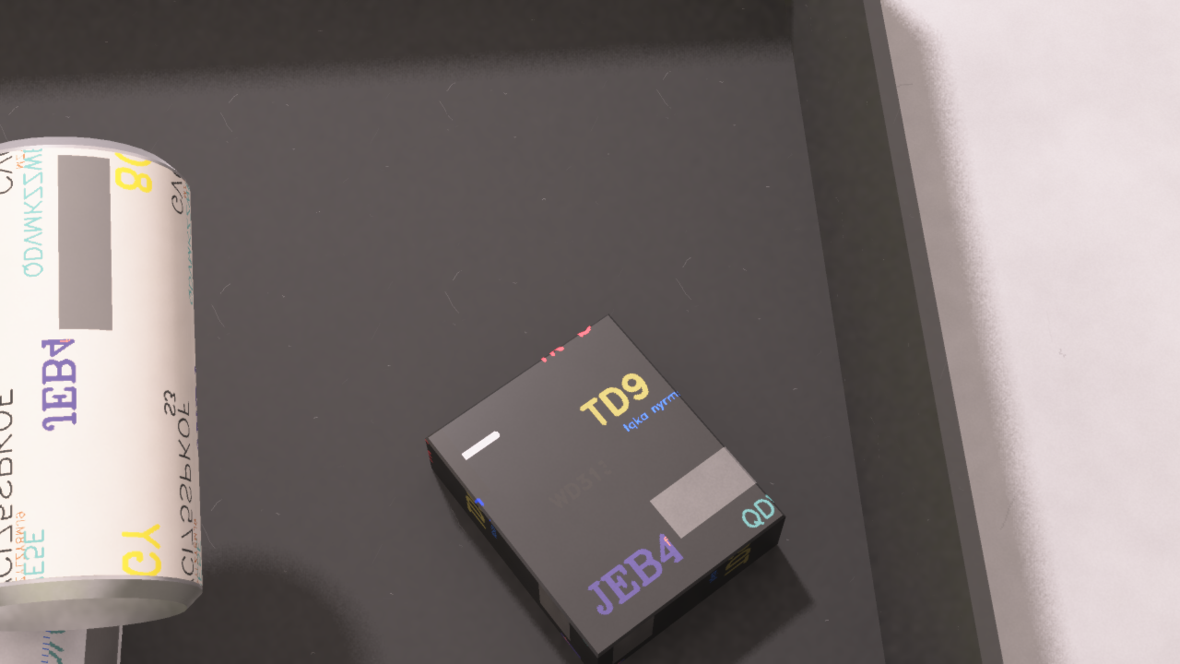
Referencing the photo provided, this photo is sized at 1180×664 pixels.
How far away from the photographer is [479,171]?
607 mm

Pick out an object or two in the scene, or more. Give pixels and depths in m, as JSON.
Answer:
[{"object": "box", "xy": [604, 492], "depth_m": 0.519}]

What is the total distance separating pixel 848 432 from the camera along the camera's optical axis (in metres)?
0.558

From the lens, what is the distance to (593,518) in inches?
20.29

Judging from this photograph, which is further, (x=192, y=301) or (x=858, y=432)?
(x=858, y=432)

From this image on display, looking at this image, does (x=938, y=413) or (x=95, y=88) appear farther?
(x=95, y=88)

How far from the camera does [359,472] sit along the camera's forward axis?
0.551m

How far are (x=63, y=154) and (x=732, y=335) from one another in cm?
24.5

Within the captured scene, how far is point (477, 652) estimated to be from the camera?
523mm

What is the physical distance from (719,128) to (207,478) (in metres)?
0.227

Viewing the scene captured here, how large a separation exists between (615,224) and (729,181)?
0.152 ft

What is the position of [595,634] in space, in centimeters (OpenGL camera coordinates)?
(0.2, -9.2, -49.8)

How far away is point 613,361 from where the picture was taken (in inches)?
21.29

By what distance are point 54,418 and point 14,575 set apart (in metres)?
0.040

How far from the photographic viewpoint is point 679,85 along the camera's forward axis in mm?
625

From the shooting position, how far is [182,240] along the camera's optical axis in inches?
17.58

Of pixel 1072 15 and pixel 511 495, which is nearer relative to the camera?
pixel 511 495

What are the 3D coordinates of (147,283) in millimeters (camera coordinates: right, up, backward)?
(-116, 13, -428)
